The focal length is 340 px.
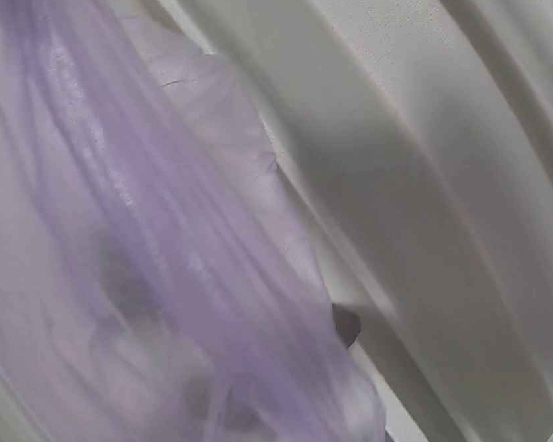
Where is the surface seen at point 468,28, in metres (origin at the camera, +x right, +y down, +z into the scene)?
(0.187, -0.212, 0.309)

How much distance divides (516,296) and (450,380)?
14.6 cm

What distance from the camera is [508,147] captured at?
1.021 feet

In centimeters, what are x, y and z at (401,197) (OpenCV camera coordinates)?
(15.0, -3.2, 40.1)

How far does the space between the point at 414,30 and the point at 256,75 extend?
18.0 cm

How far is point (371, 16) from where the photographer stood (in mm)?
374

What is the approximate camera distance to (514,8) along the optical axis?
11.67 inches

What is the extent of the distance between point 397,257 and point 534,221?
16.5 cm

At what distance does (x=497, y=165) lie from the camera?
1.088 feet

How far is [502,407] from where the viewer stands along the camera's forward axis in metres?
0.365

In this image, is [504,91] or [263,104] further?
[263,104]

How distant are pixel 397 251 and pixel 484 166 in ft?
0.466

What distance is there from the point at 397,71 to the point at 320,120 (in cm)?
10.9

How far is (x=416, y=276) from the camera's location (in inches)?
15.13

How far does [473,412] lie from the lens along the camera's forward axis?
1.176 feet

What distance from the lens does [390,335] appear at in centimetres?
42.8

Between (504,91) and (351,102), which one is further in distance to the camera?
(351,102)

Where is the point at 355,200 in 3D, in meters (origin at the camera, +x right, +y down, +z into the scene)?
(0.091, -0.026, 0.392)

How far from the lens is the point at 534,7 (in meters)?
0.275

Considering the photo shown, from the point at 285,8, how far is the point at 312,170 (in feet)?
0.702
